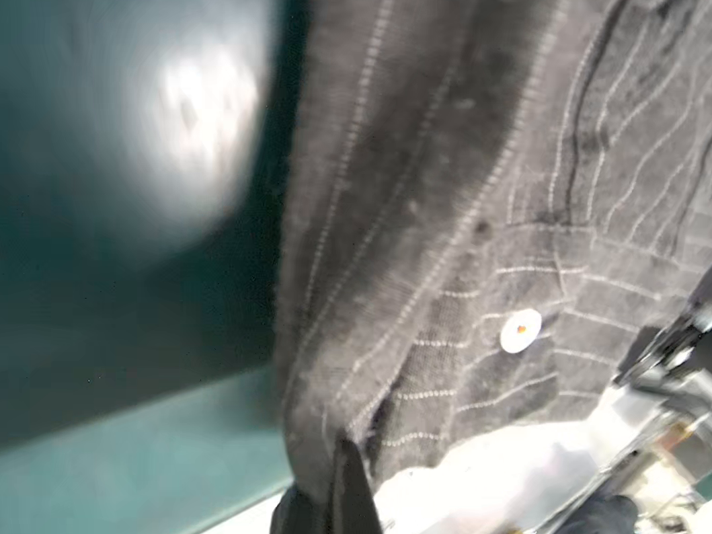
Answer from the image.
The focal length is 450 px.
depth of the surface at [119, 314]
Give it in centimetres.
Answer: Roughly 7.5 cm.
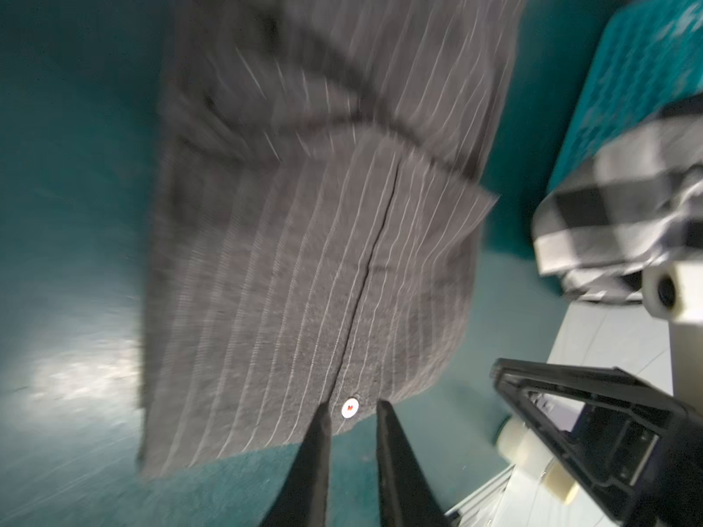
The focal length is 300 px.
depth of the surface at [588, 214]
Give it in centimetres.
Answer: Roughly 26.6 cm.
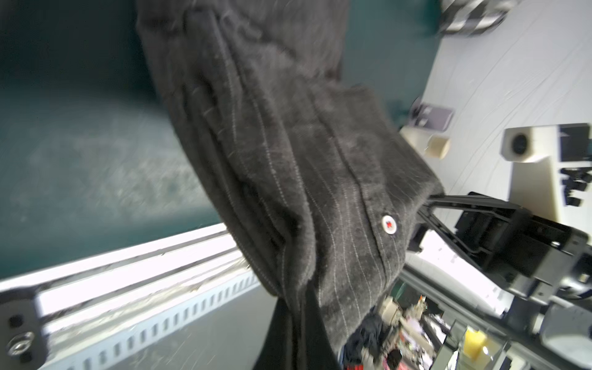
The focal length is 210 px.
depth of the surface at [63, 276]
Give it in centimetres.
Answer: Roughly 16.1 cm.
